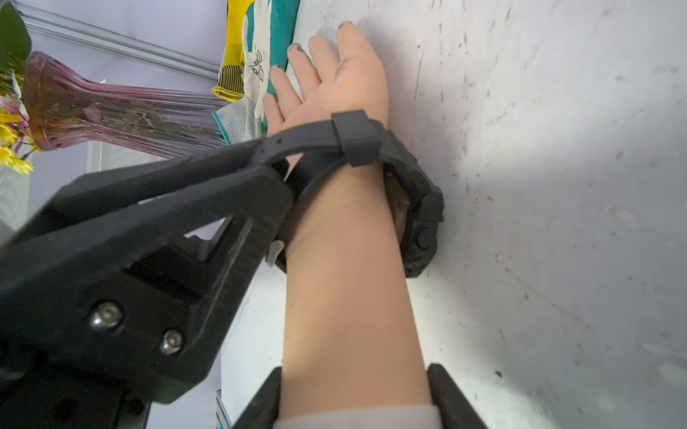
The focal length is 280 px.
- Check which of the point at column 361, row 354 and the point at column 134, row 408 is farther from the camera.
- the point at column 134, row 408
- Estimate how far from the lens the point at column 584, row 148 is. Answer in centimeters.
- 7.9 cm
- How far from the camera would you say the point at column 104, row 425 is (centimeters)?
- 8.6 cm
